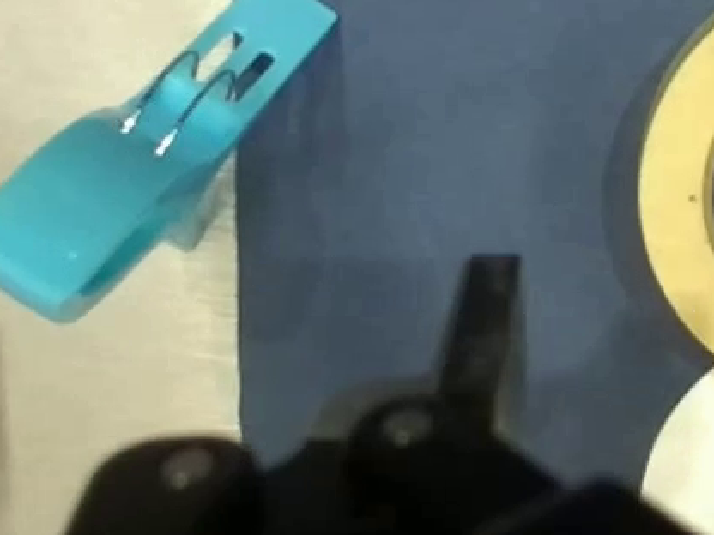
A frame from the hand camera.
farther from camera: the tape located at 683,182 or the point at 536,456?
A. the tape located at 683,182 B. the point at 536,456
B.
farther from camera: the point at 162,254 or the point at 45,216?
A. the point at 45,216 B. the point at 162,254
B.
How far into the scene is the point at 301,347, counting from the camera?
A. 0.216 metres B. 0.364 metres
B.
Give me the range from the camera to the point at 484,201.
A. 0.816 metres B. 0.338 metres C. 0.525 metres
B.
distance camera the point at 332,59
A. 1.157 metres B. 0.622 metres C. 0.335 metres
C.
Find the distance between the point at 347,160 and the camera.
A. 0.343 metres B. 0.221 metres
A.
